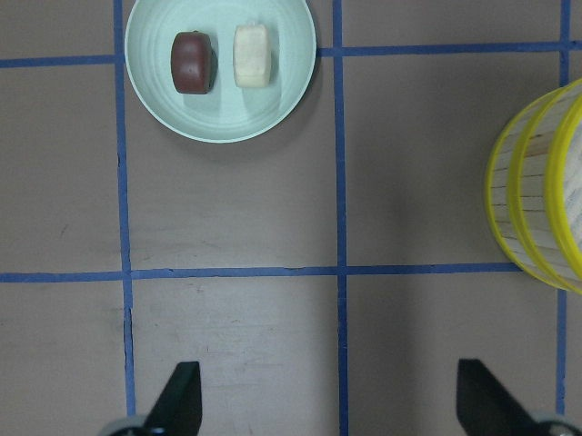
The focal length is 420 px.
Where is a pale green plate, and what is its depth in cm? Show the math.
Position in the image: (231, 113)
Edges: (128, 71), (312, 71)
Size in pixels = 312 - 128 = 184 px
Physical size: about 19.2 cm
Depth = focal length * physical size / size in pixels = 420 * 19.2 / 184 = 43.8 cm
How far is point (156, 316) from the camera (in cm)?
47.4
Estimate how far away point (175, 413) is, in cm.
11.7
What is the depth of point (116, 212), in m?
0.47
